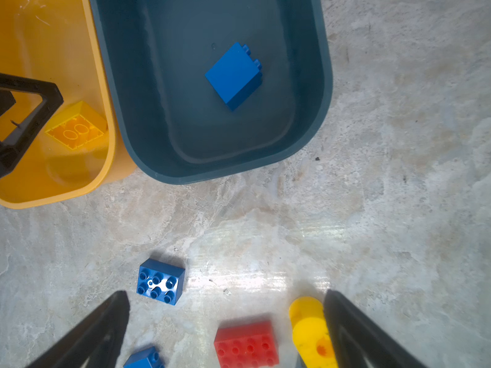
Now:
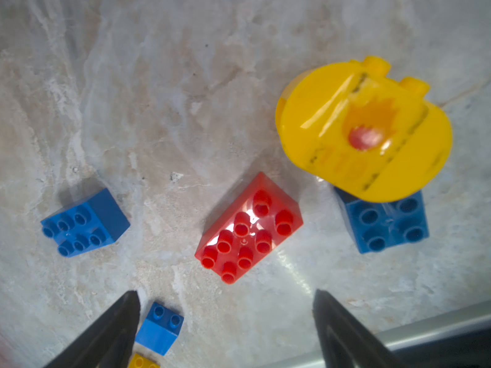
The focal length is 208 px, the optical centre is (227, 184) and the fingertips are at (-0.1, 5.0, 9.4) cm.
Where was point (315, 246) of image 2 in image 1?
out of view
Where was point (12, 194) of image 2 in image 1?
[124, 229]
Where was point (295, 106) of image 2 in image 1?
[304, 323]
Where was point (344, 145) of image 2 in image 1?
[314, 348]
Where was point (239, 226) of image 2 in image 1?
[248, 344]
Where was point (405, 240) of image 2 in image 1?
out of view
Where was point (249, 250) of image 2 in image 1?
[244, 359]
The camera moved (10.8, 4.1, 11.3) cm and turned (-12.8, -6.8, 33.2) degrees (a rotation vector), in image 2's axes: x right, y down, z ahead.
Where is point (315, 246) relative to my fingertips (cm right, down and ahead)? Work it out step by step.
In image 1: out of view, so can't triangulate
Estimated depth ≈ 13.8 cm
Right of the camera ≈ 5.9 cm
Down from the camera ≈ 3.9 cm
From the fingertips = (right, down, depth) - fingertips = (5.9, 3.9, 13.8) - (-0.1, 5.0, 9.4) = (6.0, -1.1, 4.4) cm
Between the fingers? no
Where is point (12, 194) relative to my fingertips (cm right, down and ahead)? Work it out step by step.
In image 1: (124, 229)
Lens distortion: small
Corrected for the turn = (124, 229) rotated by (12.8, 6.8, -33.2) degrees = (181, 221)
Shift in x = 181 - 12 = 169 px
Pixels from centre = 181 - 227 = -46 px
Depth = (focal length × move right - pixels from centre × move ahead) / shift = (208 × 10.8 - (-46) × 11.3) / 169 = (2246.4 - (-519.8)) / 169 = 2766.2 / 169 = 16.4 cm
Right of the camera = (x - centre x) × depth / focal length = (12 - 227) × 16.4 / 208 = -17.0 cm
Down from the camera = (y - centre y) × depth / focal length = (194 - 184) × 16.4 / 208 = 0.8 cm
From the fingertips = (right, down, depth) - fingertips = (-17.0, 0.8, 16.4) - (-0.1, 5.0, 9.4) = (-16.9, -4.2, 7.0) cm
Between the fingers? no
